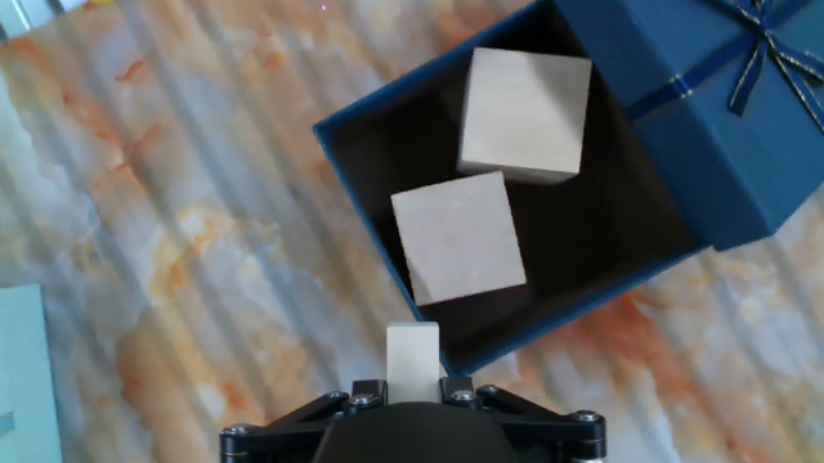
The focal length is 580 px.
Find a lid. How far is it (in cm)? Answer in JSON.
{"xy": [739, 162], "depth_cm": 26.1}
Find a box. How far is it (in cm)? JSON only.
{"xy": [653, 203], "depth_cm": 35.4}
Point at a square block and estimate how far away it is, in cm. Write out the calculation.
Location: (453, 214)
Opposite edges: (446, 183), (471, 295)
Apparent size = √((471 − 446)² + (295 − 183)²) = 115 px
Physical size ≈ 5.9 cm
Depth = focal length × physical size ÷ apparent size = 580 × 5.9 ÷ 115 = 29.8 cm
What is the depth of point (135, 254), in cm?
36.5
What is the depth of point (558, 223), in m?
0.357
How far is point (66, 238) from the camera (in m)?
0.365
